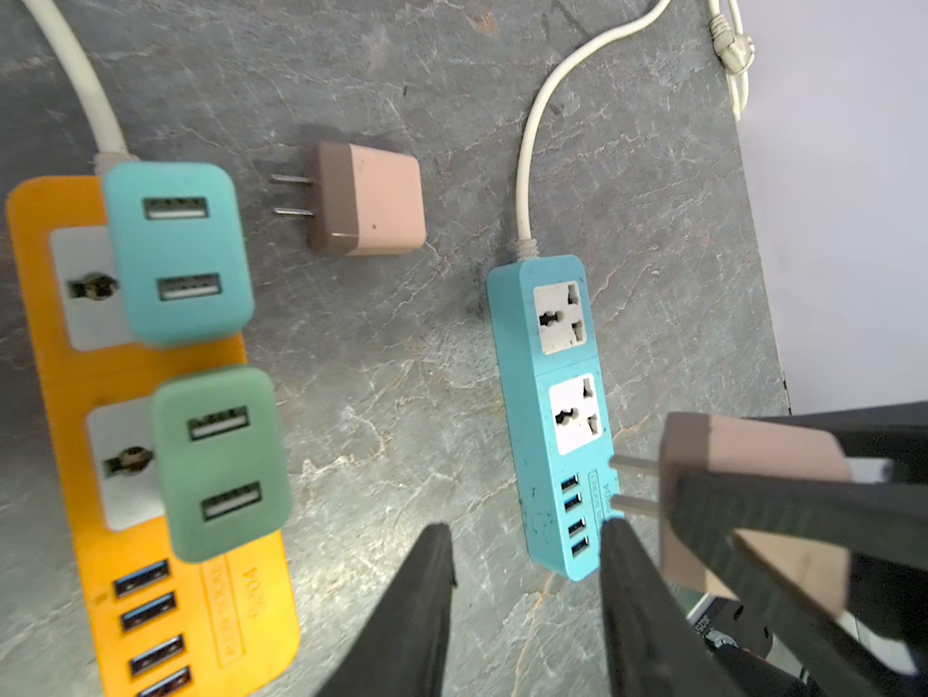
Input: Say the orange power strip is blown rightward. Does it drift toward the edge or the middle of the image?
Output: the middle
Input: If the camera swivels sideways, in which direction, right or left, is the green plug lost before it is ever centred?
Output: right
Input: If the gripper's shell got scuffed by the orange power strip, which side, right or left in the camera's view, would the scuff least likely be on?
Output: right
